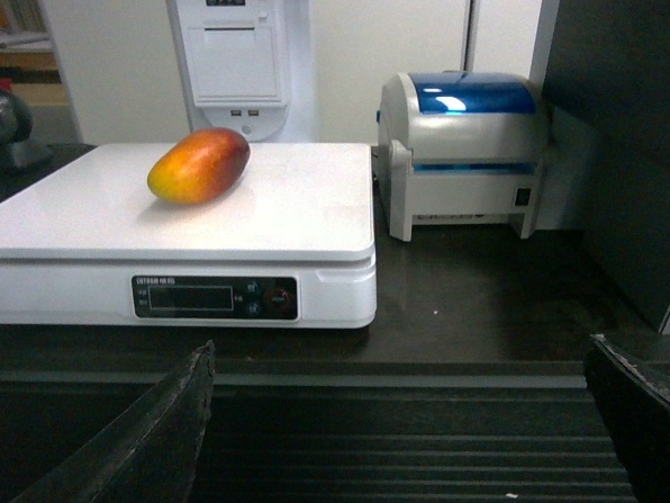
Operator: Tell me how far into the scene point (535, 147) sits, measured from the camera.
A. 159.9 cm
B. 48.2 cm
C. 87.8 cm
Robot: B.
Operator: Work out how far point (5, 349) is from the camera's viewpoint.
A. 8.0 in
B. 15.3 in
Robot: B.
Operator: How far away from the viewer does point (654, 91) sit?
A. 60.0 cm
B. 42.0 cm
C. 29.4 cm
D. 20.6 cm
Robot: C.
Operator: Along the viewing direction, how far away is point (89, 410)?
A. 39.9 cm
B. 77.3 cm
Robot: A.
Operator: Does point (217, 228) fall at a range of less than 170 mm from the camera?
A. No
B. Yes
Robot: A.
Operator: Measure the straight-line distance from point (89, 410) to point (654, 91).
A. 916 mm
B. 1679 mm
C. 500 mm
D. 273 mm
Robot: C.
